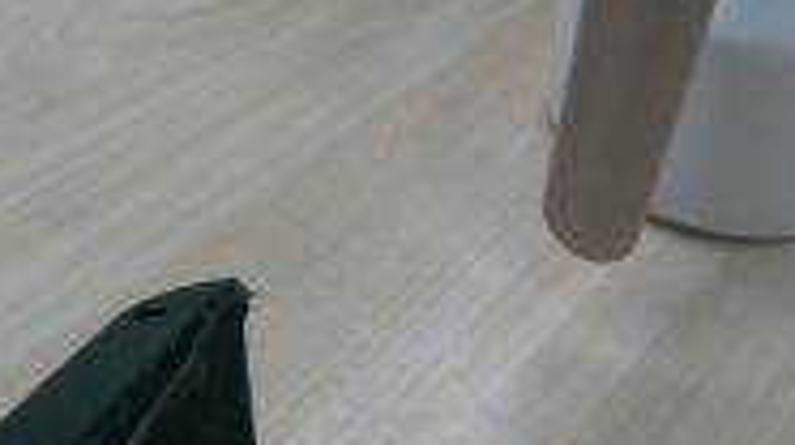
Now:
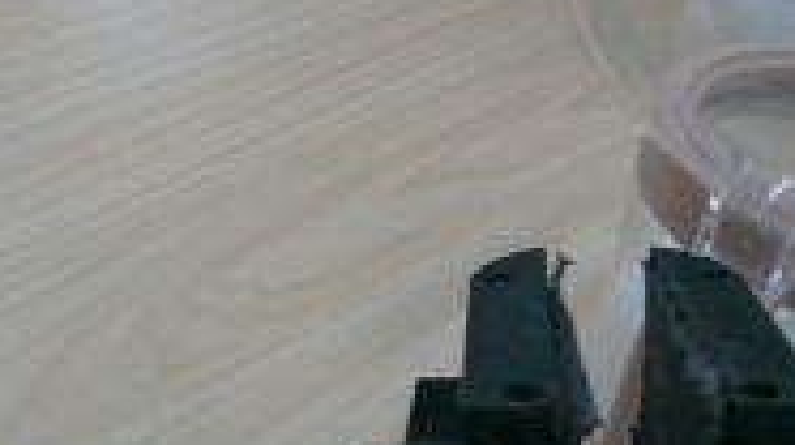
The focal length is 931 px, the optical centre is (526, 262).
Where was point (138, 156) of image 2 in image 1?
out of view
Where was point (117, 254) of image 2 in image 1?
out of view
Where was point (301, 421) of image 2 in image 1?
[215, 150]
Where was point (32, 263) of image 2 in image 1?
out of view
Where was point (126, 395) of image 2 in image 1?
out of view
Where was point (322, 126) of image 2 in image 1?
out of view
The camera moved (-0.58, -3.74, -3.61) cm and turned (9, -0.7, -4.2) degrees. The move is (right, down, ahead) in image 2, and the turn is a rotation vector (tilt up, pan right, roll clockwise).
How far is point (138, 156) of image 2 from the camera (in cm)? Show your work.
Match in image 1: out of view, so can't triangulate
Estimated depth ≈ 30.1 cm
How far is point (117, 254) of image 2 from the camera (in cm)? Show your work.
Match in image 1: out of view, so can't triangulate
Estimated depth ≈ 26.7 cm
